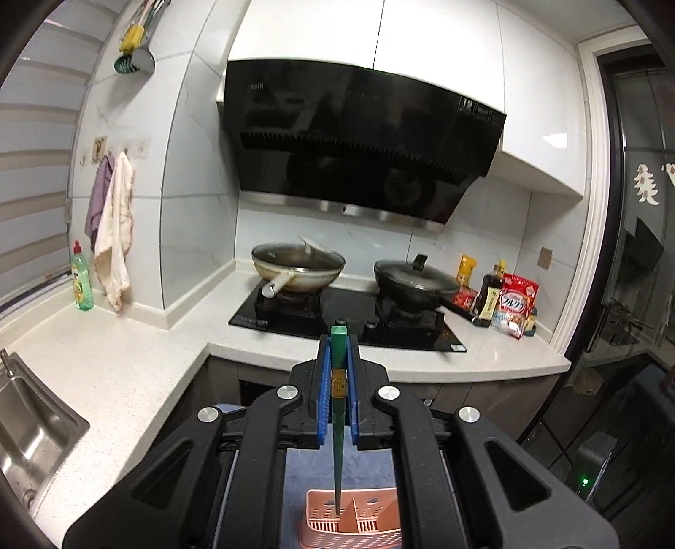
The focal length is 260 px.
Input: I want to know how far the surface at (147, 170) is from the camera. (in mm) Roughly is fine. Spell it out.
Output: Four hundred eighty-three millimetres
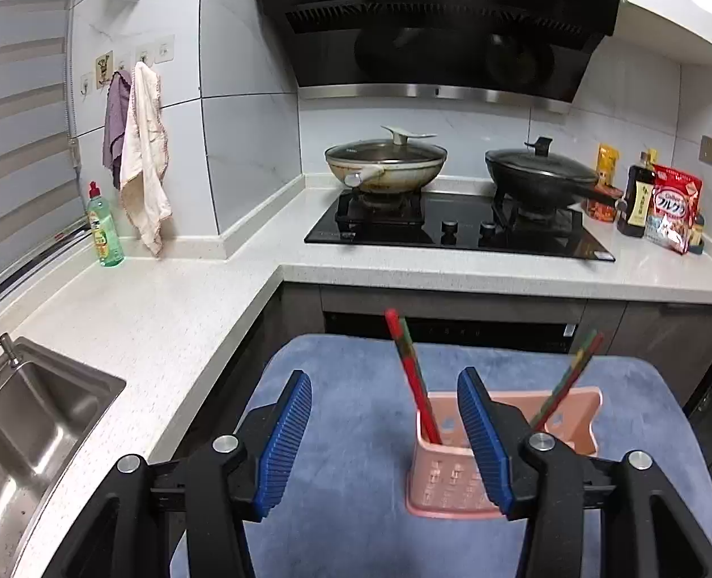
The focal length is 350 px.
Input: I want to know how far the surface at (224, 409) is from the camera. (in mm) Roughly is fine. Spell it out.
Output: Five hundred fourteen millimetres
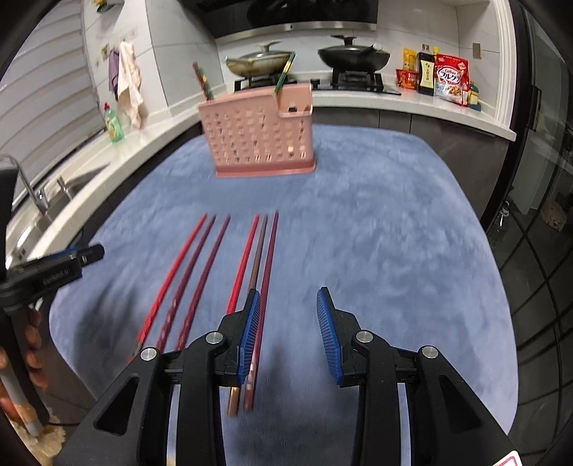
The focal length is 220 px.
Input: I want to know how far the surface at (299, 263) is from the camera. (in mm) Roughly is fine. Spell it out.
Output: Two hundred forty millimetres
